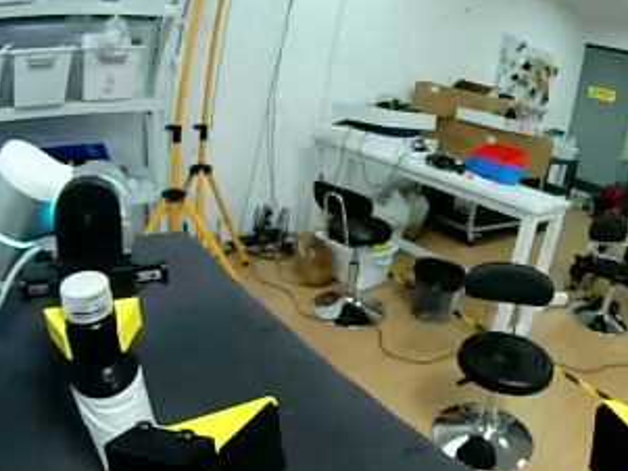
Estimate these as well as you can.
The depth of the surface at (224, 92) is 2.5 metres.
The depth at the surface at (543, 215) is 1.7 metres.
Of the surface at (407, 44) and the surface at (359, 196), the one in front from the camera's view is the surface at (359, 196).
The camera is separated from the surface at (430, 394) by 1.6 metres.
